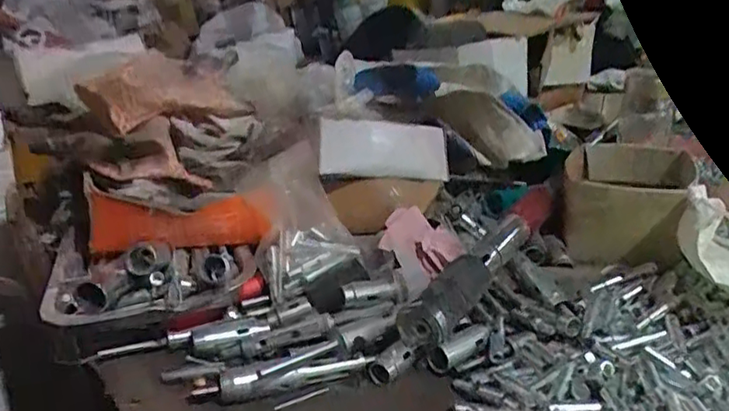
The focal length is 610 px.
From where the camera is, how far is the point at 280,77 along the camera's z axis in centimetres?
76.2

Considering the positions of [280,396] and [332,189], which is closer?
[280,396]

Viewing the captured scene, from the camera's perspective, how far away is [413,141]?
704 millimetres

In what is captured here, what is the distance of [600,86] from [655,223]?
24.00 inches

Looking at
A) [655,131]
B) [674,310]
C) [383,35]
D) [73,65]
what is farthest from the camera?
[383,35]

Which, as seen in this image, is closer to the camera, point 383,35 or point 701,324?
point 701,324

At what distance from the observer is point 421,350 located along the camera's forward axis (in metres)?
0.519

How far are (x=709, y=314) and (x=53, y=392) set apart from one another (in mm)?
1166

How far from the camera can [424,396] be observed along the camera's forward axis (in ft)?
1.619

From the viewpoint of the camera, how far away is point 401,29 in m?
0.950

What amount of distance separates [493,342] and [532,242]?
196 mm

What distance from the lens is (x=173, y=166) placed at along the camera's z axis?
566mm

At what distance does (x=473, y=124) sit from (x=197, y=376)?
1.475ft

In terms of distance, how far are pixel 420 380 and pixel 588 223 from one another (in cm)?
29.3

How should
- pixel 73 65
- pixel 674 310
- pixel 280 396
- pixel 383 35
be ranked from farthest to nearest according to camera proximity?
pixel 383 35 → pixel 73 65 → pixel 674 310 → pixel 280 396

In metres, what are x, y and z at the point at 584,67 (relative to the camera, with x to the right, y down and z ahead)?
(0.403, -0.253, 1.122)

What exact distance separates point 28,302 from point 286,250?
583mm

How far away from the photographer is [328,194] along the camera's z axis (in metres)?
0.654

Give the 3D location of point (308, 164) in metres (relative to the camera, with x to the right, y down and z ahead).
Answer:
(-0.057, -0.041, 0.617)

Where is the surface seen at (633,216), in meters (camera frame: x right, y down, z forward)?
(0.293, 0.012, 0.668)

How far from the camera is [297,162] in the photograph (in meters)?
0.603

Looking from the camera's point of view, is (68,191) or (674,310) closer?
(674,310)

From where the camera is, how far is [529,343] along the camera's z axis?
53.9 centimetres
